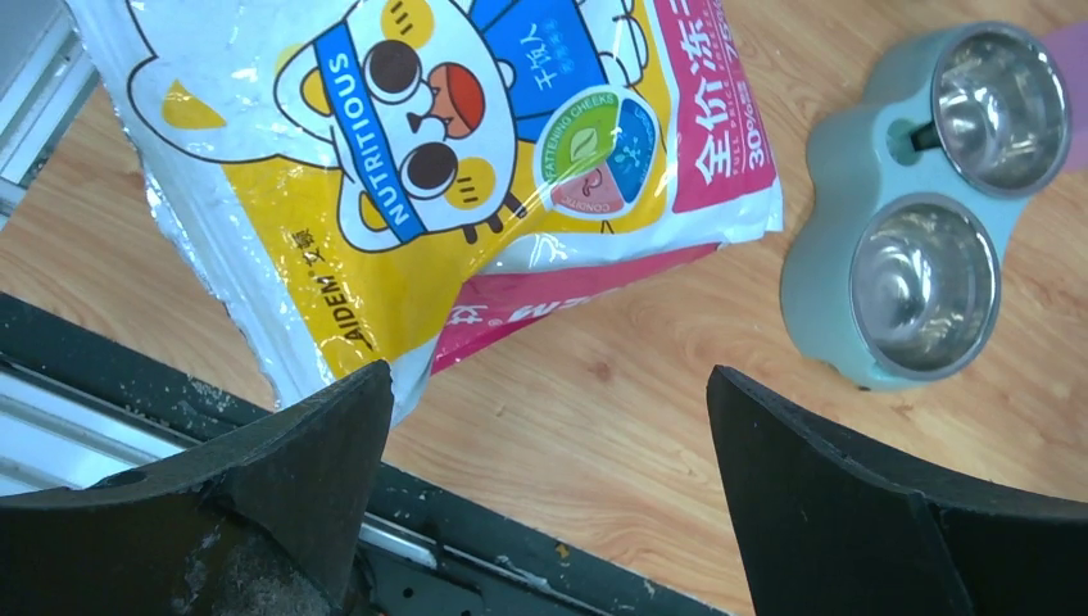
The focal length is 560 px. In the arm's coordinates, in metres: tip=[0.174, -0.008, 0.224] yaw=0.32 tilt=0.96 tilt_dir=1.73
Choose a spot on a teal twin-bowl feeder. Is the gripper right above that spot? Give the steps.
Teal twin-bowl feeder: pixel (934, 159)
Spot straight below the gripper: (469, 354)
Gap right in the image ≈ 0.325 m
Gap up in the image ≈ 0.143 m
Image right, in the arm's axes = (cos(yaw), sin(yaw)) = (cos(0.32), sin(0.32)) = (0.949, 0.315)
Image up, in the arm's axes = (-sin(yaw), cos(yaw)) = (-0.315, 0.949)
Move = gap right · image right + gap up · image up = 0.325 · (0.949, 0.315) + 0.143 · (-0.315, 0.949) = (0.263, 0.238) m
Target = tip + move = (0.174, -0.008) + (0.263, 0.238) = (0.437, 0.230) m
Length of the move = √(0.263² + 0.238²) = 0.355 m
Lined up (within 0.02 m)? 0.355 ≥ 0.02, so no
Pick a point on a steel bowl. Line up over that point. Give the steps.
Steel bowl: pixel (923, 268)
Spot straight below the gripper: (469, 354)
Gap right in the image ≈ 0.353 m
Gap up in the image ≈ 0.071 m
Image right, in the arm's axes = (cos(yaw), sin(yaw)) = (cos(0.32), sin(0.32)) = (0.949, 0.315)
Image up, in the arm's axes = (-sin(yaw), cos(yaw)) = (-0.315, 0.949)
Move = gap right · image right + gap up · image up = 0.353 · (0.949, 0.315) + 0.071 · (-0.315, 0.949) = (0.313, 0.179) m
Target = tip + move = (0.174, -0.008) + (0.313, 0.179) = (0.487, 0.171) m
Length of the move = √(0.313² + 0.179²) = 0.361 m
Already lined up (within 0.02 m)? 0.361 ≥ 0.02, so no
